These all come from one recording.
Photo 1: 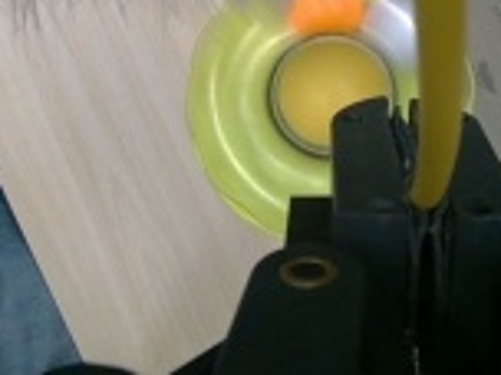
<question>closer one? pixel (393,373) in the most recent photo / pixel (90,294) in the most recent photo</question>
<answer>Pixel (393,373) in the most recent photo.</answer>
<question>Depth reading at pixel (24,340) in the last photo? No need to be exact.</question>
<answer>49 cm.</answer>
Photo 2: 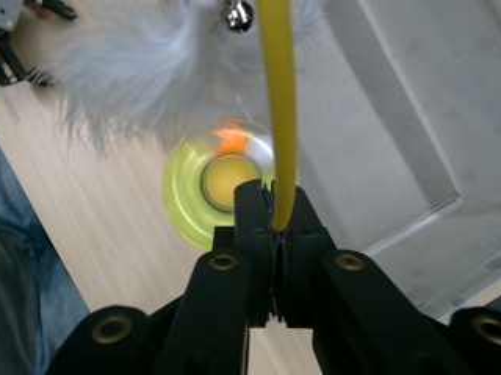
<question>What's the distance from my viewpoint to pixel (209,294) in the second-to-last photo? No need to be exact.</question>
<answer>45 cm.</answer>
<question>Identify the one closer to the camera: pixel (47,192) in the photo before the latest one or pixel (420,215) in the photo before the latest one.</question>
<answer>Pixel (420,215) in the photo before the latest one.</answer>
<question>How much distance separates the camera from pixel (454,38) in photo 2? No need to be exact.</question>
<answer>40 cm.</answer>
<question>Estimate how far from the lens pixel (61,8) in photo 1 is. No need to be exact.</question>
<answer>44 cm.</answer>
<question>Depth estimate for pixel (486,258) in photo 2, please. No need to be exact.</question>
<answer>35 cm.</answer>
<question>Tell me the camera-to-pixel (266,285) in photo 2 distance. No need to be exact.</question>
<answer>8 cm.</answer>
